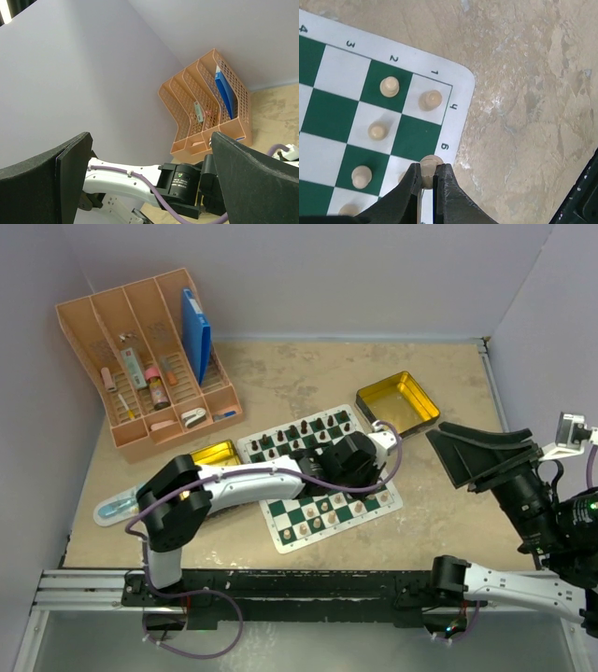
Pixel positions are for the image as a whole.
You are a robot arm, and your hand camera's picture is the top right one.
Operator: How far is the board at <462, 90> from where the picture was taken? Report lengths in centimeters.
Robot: 24.8 centimeters.
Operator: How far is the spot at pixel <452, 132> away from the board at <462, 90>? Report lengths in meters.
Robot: 0.039 meters.
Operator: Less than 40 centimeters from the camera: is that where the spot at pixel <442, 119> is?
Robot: Yes.
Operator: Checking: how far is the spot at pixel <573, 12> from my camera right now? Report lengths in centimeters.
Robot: 28.4 centimeters.
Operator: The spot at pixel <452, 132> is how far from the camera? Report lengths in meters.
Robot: 0.245 meters.
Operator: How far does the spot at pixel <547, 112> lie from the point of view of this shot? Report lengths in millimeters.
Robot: 273 millimeters.
